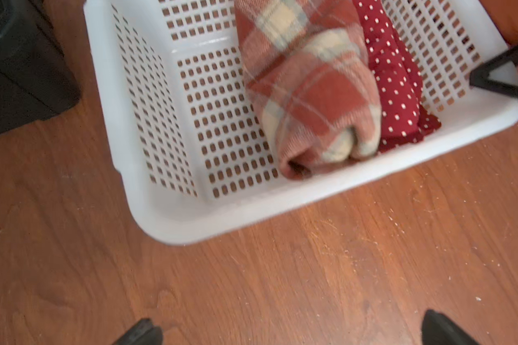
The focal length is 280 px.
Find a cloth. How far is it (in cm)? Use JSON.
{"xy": [310, 79], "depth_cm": 22.3}
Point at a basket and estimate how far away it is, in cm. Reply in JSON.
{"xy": [194, 163], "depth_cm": 30.3}
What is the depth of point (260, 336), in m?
0.269
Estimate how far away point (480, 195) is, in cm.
33.8
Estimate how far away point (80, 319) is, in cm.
25.8
